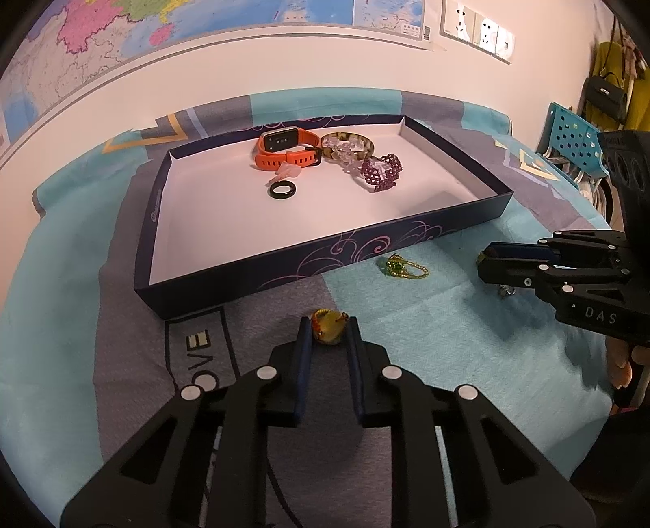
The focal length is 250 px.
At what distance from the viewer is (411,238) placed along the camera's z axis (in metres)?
0.161

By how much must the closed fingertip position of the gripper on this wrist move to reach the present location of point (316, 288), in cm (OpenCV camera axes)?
(-0.6, -1.9, 1.6)

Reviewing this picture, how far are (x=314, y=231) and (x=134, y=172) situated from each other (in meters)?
0.265

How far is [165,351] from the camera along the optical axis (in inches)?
4.42

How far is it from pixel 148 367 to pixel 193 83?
354mm

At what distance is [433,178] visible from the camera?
23.4 cm

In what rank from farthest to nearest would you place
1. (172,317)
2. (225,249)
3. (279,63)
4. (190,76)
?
(279,63) → (190,76) → (225,249) → (172,317)

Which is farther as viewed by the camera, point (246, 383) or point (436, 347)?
point (436, 347)

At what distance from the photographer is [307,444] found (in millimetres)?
92

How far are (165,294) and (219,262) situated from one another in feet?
0.155

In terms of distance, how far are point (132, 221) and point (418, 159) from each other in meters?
0.309

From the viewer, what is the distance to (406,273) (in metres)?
0.154

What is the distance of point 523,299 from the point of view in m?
0.144

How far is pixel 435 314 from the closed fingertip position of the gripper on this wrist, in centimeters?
6.6

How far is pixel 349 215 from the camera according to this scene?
0.187 meters

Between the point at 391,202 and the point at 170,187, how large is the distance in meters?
0.205

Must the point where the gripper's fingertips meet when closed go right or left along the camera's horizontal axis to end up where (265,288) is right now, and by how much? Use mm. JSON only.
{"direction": "left", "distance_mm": 35}

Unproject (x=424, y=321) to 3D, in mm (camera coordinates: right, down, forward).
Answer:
(57, 35, 135)

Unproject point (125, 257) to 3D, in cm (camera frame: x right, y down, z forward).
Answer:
(-16.1, -0.3, 15.1)

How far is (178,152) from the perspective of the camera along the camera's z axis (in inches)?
8.42

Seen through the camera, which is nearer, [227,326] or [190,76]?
[227,326]

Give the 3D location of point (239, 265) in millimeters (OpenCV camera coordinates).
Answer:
(-43, 2, 119)

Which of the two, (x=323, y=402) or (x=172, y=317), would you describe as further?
(x=172, y=317)

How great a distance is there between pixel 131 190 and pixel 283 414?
0.284m

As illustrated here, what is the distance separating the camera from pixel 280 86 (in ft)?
0.992

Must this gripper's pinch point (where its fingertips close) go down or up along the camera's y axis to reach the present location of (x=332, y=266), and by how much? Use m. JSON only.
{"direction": "up", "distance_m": 0.032}

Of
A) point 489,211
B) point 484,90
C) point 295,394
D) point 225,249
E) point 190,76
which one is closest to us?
point 295,394
